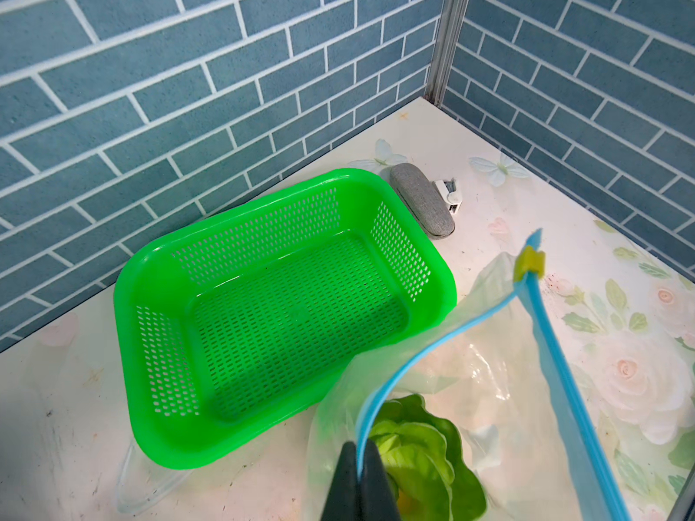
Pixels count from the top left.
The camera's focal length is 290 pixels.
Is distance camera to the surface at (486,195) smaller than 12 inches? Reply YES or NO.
NO
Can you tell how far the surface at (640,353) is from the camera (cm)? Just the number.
39.5
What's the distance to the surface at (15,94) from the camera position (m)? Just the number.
0.294
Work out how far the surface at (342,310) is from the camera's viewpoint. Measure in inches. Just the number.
16.9
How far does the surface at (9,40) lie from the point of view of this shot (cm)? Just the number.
27.4
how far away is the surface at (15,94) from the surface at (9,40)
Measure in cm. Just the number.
4.3
